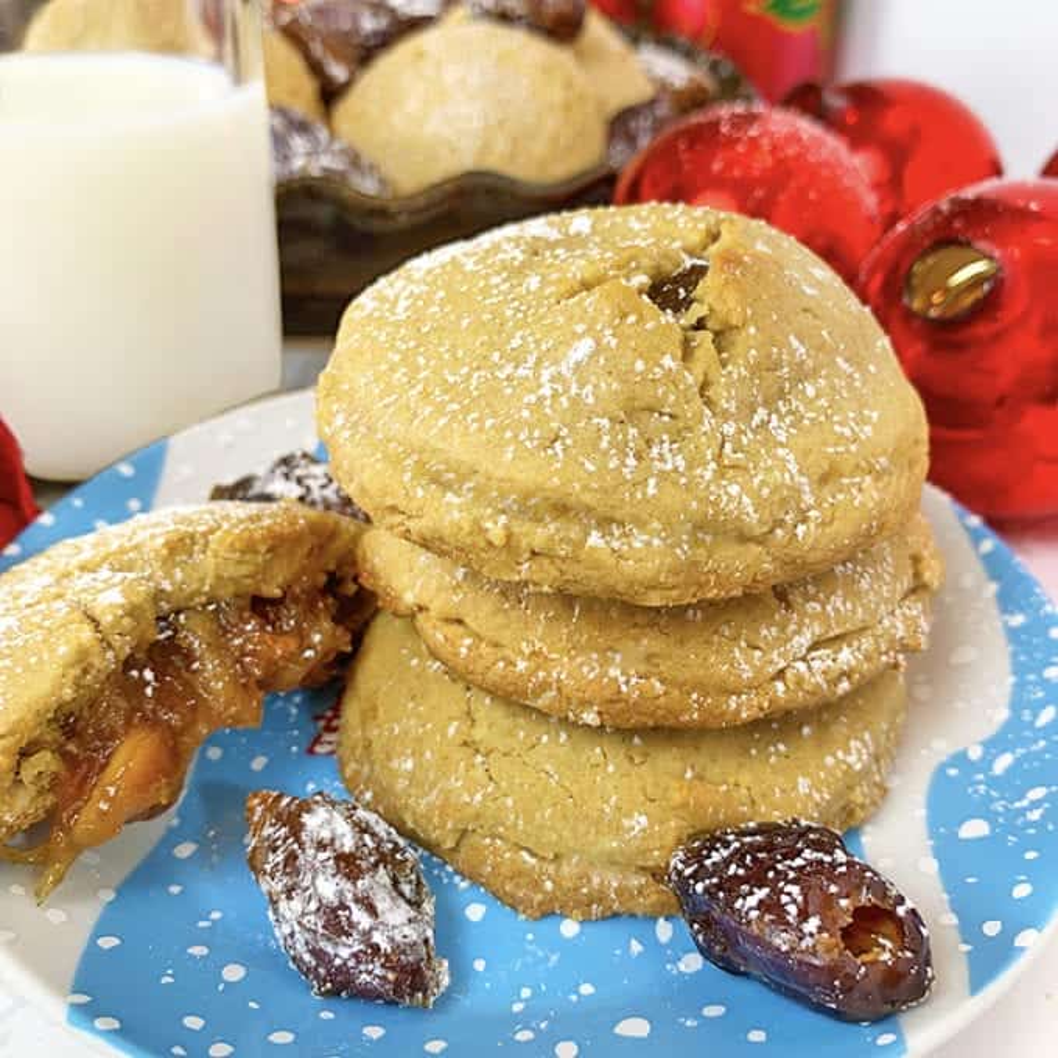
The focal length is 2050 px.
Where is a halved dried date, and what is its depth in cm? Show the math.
Pixel: (803, 918)
Endpoints: (676, 853), (931, 984)
Apparent span = sqrt((931 - 676)^2 + (984 - 853)^2) = 287 px
True span ≈ 4.1 cm
Depth = focal length * true span / apparent span = 2050 * 4.1 / 287 = 29.3 cm
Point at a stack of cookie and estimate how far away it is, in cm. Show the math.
Pixel: (624, 548)
Endpoints: (599, 915), (649, 206)
Apparent span = sqrt((649 - 599)^2 + (915 - 206)^2) = 711 px
True span ≈ 11.2 cm
Depth = focal length * true span / apparent span = 2050 * 11.2 / 711 = 32.3 cm
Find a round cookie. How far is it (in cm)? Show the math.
Pixel: (623, 405)
Endpoints: (319, 386), (921, 428)
Apparent span = sqrt((921 - 319)^2 + (428 - 386)^2) = 603 px
True span ≈ 9.2 cm
Depth = focal length * true span / apparent span = 2050 * 9.2 / 603 = 31.3 cm
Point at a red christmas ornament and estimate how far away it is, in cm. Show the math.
Pixel: (764, 176)
Endpoints: (652, 145), (876, 210)
Apparent span = sqrt((876 - 652)^2 + (210 - 145)^2) = 233 px
True span ≈ 5.0 cm
Depth = focal length * true span / apparent span = 2050 * 5.0 / 233 = 44.0 cm
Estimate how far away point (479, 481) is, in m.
0.305
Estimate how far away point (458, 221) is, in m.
0.467
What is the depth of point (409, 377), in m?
0.320
